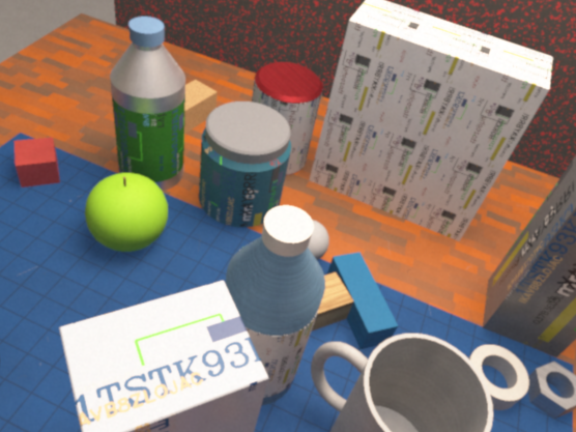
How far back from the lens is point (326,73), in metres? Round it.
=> 0.83
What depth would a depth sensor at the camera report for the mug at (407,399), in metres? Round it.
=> 0.42
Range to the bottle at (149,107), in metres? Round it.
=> 0.49
